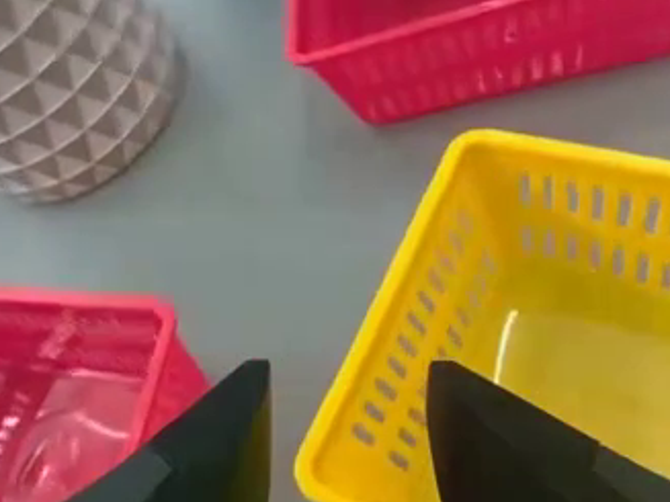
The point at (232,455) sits 7 cm from the camera.
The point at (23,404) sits 29 cm from the camera.
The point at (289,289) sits 28 cm from the camera.
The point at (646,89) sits 26 cm from the camera.
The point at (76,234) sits 33 cm from the camera.
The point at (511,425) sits 8 cm from the camera.
